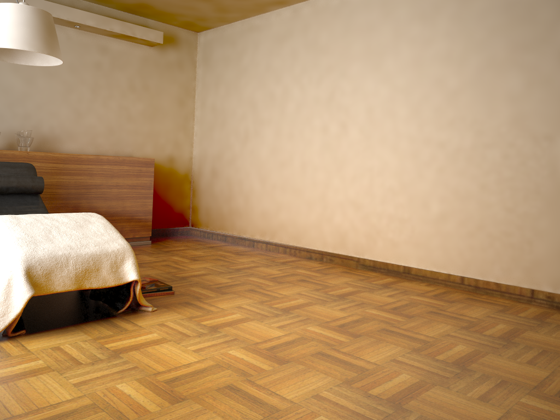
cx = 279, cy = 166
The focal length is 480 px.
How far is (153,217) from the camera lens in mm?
5543

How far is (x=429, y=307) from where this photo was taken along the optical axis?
3.00 metres

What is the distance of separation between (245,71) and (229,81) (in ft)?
0.93

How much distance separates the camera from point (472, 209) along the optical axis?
348cm

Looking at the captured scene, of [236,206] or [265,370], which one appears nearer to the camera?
[265,370]

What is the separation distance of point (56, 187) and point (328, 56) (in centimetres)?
274

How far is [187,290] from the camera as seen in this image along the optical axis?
3.19 meters

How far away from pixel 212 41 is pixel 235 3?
976mm

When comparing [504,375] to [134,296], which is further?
[134,296]

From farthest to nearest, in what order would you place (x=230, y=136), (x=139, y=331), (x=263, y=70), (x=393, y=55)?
(x=230, y=136)
(x=263, y=70)
(x=393, y=55)
(x=139, y=331)

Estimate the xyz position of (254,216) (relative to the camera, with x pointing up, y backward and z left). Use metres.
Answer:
(-0.53, -5.10, 0.27)

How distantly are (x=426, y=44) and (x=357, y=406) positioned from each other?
290 cm

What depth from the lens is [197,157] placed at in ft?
19.2

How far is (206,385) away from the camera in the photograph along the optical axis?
1786 millimetres

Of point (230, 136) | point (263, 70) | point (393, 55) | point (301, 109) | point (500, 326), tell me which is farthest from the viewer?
point (230, 136)

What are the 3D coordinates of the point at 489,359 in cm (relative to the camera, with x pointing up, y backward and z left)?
(-86, -215, -94)

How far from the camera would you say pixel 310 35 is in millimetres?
4633

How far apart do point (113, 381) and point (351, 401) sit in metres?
0.87

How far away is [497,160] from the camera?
336 centimetres

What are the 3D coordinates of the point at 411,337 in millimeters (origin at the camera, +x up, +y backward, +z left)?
(-854, -2409, -656)

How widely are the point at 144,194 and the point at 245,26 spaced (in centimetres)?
212

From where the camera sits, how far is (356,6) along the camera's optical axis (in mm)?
4265

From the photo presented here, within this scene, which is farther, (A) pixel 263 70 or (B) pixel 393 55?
(A) pixel 263 70
